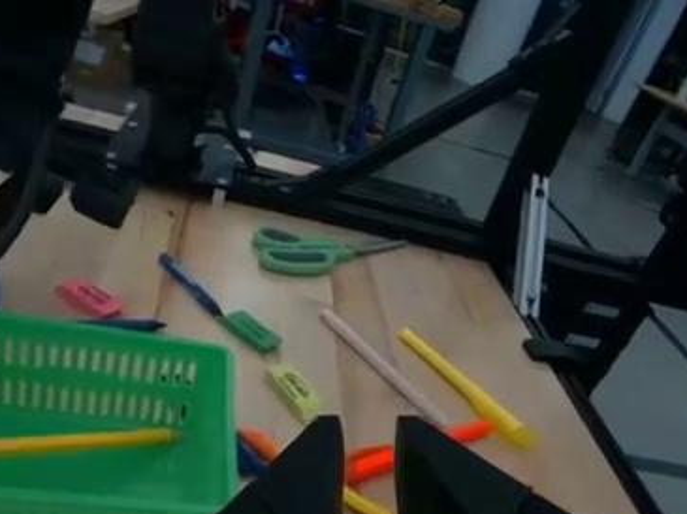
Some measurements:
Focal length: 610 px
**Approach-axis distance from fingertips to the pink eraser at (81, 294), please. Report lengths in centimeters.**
31 centimeters

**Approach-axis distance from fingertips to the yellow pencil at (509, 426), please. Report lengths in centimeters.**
28 centimeters

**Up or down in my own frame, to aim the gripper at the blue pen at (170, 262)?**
down

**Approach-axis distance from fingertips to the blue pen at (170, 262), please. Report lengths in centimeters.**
38 centimeters

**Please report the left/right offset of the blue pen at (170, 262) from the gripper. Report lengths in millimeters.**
131 millimeters to the left

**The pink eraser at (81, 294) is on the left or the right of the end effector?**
left

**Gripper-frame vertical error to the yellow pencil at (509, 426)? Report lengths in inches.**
6 inches down

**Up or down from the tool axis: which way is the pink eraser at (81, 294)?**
down

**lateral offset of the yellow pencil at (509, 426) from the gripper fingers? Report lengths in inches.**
5 inches to the right

